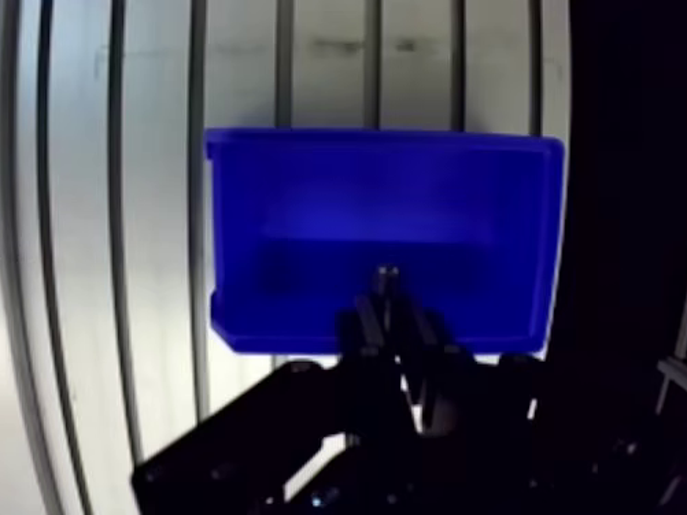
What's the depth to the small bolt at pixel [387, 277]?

7.4 in

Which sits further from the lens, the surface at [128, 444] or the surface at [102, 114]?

the surface at [128, 444]

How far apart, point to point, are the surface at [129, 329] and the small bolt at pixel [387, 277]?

7.6 in

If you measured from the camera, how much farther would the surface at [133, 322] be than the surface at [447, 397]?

7.2 in

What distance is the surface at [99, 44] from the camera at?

10.6 in

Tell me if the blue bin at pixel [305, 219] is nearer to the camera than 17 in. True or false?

true

